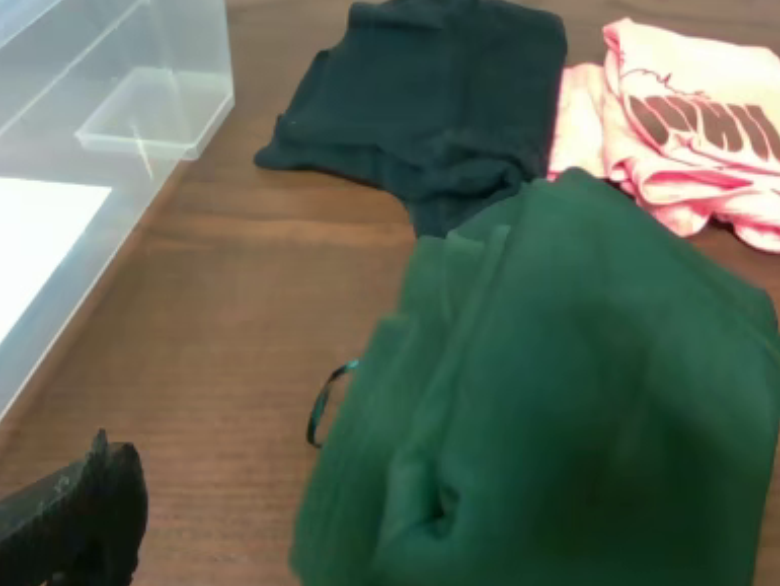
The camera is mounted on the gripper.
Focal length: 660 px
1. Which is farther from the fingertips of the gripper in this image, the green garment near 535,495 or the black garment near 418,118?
black garment
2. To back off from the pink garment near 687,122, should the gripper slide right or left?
left
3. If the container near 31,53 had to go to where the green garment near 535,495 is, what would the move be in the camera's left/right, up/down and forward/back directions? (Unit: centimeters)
right: 16.1, down: 12.9, back: 4.4
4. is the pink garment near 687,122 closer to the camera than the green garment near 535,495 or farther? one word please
farther
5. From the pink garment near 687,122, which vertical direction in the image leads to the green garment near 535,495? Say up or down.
down
